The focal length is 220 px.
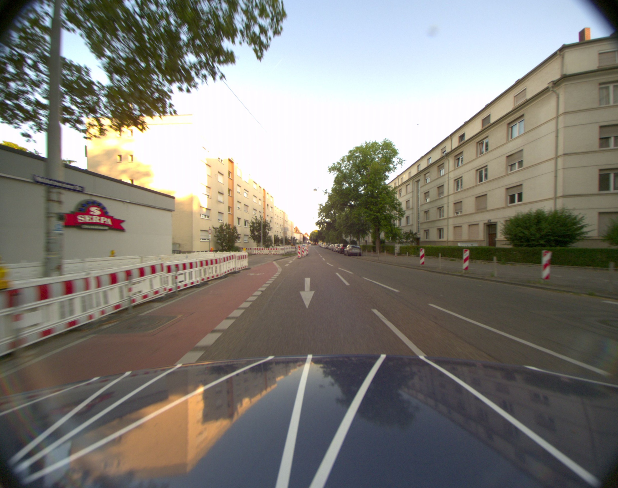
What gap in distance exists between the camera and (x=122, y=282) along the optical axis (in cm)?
514

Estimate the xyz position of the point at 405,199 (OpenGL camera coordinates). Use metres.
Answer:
(18.62, 9.13, -42.36)

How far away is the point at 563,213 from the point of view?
13.6m

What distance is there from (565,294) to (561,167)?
1579 centimetres

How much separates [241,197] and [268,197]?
1847 centimetres

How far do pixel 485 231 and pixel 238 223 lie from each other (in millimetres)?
33267

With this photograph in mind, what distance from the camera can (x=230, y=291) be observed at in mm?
8138

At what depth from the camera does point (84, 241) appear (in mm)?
8613

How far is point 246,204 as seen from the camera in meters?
39.4

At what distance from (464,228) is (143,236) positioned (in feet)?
101

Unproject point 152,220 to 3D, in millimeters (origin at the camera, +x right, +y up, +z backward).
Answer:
(-8657, 1432, -11901)

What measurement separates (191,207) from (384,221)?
2465 cm

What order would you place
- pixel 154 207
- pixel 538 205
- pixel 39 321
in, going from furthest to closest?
pixel 538 205
pixel 154 207
pixel 39 321

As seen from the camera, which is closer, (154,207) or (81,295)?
(81,295)

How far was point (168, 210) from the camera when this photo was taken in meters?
12.9

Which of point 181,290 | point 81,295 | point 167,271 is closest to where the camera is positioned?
point 81,295

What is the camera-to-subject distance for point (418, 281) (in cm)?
947

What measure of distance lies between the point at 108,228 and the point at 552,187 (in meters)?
28.3

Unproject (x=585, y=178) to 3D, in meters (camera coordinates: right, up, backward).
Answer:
(19.48, 4.82, -15.37)

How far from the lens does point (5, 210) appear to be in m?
6.52

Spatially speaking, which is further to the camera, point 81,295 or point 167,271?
point 167,271

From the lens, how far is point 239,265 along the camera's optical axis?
13.1m

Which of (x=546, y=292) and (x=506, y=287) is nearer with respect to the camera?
(x=546, y=292)
